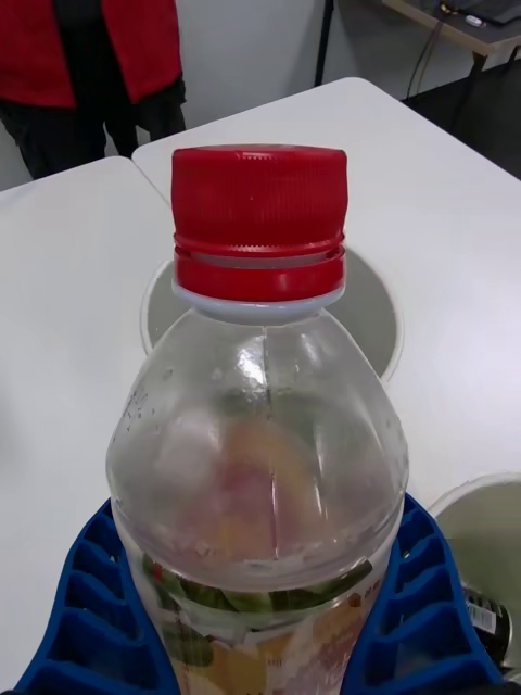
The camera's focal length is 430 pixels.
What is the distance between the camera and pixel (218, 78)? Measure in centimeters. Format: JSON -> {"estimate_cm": 170.8}
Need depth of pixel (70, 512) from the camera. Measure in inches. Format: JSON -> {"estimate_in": 18.1}
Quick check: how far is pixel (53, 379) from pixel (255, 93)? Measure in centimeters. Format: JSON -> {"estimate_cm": 176.3}
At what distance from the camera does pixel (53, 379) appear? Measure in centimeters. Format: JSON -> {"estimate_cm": 54.8}
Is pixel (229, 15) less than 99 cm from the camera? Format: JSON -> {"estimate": false}
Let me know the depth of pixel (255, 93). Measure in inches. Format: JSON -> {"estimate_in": 72.8}
